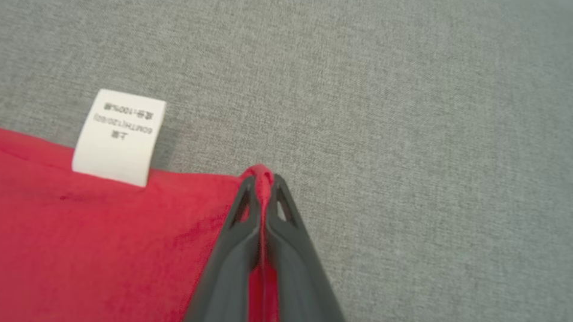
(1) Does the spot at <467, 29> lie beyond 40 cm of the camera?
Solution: no
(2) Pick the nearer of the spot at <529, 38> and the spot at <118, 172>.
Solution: the spot at <118, 172>
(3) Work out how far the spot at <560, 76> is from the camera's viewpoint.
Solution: 19.3 cm
